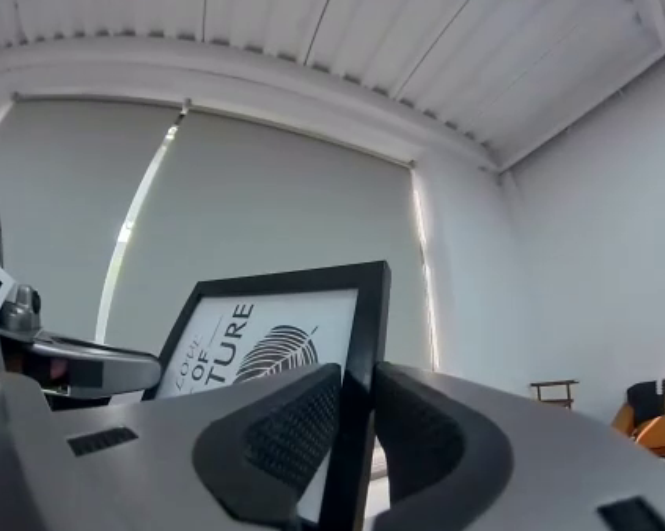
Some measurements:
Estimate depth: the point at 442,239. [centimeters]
Depth: 158.5 centimeters.
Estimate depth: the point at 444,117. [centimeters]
Depth: 179.7 centimeters.
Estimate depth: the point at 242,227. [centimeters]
Depth: 134.2 centimeters.
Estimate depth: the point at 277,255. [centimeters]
Depth: 136.4 centimeters.
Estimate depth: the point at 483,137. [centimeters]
Depth: 194.9 centimeters.
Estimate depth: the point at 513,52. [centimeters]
Depth: 108.0 centimeters.
